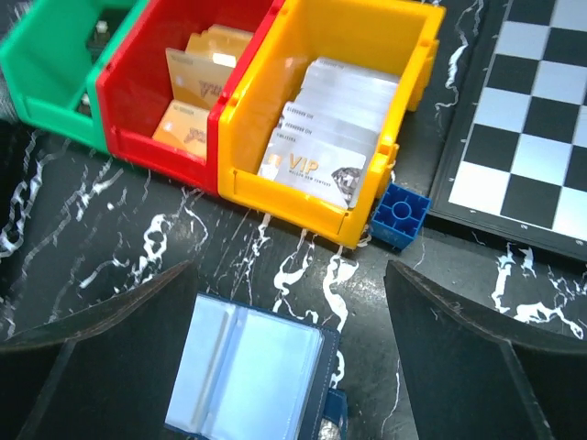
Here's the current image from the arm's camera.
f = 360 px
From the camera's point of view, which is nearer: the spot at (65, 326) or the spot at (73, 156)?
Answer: the spot at (65, 326)
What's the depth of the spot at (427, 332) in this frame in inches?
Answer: 4.1 in
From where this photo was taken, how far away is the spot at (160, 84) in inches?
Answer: 13.5 in
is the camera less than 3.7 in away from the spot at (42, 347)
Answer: yes
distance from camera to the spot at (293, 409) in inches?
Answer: 10.0 in
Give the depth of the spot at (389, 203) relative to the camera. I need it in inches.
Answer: 10.8 in
